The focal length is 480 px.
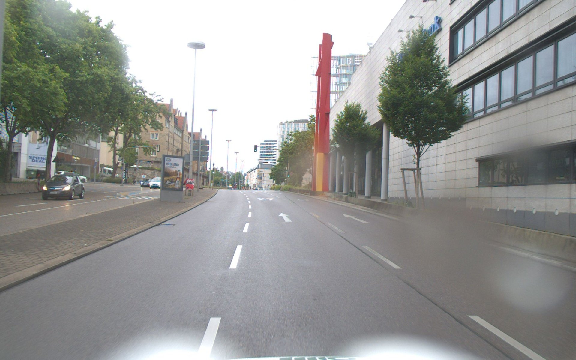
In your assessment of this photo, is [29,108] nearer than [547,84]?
No

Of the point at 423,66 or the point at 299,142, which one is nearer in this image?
the point at 423,66

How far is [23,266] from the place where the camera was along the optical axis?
305 inches

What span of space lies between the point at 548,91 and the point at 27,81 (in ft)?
108

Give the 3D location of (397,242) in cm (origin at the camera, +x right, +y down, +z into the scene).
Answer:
(269, 160, 1239)

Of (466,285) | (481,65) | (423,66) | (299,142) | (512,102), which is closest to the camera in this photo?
(466,285)

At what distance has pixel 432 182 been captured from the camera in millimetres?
31825

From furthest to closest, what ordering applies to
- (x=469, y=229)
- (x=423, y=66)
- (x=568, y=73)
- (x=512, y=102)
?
(x=512, y=102), (x=423, y=66), (x=568, y=73), (x=469, y=229)

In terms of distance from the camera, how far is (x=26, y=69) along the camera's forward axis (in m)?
31.3

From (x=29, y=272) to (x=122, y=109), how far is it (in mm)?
46195

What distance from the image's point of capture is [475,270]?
28.0 ft

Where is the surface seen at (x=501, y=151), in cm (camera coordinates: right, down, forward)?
(972, -111, 2253)

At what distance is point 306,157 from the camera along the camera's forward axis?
67102 millimetres

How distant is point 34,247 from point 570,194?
17006 mm

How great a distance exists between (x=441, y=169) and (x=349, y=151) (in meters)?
8.60

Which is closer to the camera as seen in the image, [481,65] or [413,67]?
[413,67]

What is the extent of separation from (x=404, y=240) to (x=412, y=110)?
925cm

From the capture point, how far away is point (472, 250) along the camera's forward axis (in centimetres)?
1118

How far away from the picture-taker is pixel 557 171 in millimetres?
20391

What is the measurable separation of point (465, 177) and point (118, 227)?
19221mm

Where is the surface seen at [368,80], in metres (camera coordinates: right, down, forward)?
(8.32, -10.13, 53.13)

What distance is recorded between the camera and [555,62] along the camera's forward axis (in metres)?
19.0

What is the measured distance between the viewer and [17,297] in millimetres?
6233
